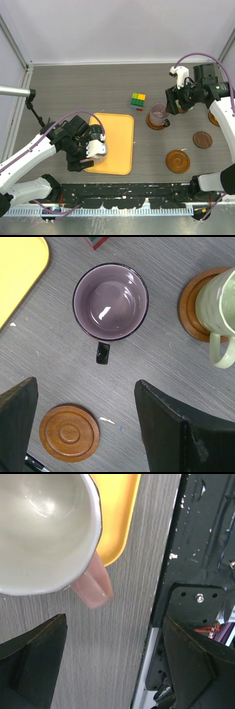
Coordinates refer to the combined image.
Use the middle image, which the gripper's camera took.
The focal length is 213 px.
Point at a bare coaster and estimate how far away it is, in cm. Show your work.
Position in the image: (68, 432)
Edges: (39, 433), (99, 433)
Span in the image = 99 - 39 = 60 px
Physical span ≈ 10.8 cm
Depth = focal length × physical span / span in the image = 213 × 10.8 / 60 = 38.3 cm
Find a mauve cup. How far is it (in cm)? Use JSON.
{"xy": [110, 300], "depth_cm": 32.8}
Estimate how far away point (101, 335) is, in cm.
26.4
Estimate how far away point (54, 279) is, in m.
0.34
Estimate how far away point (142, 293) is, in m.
0.25
